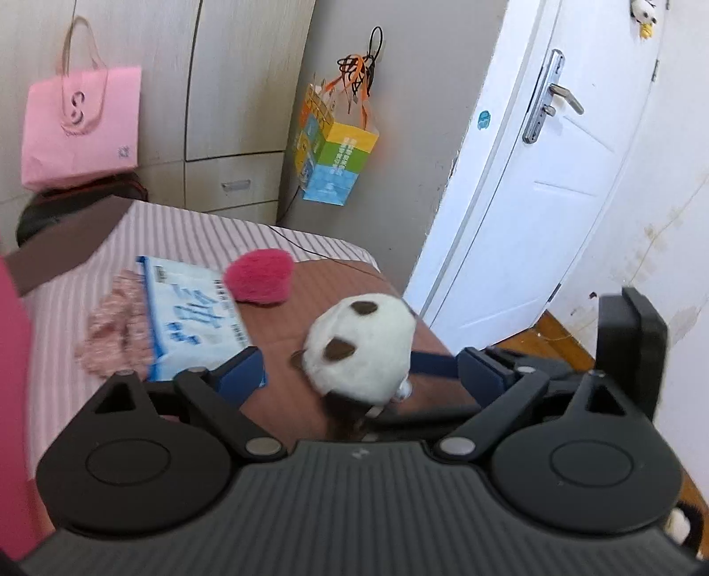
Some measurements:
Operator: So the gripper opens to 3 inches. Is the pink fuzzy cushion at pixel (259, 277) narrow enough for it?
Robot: yes
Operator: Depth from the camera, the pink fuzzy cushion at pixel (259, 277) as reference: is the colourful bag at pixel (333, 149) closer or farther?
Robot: farther
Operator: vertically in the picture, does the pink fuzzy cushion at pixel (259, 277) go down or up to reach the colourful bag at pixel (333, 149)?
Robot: up
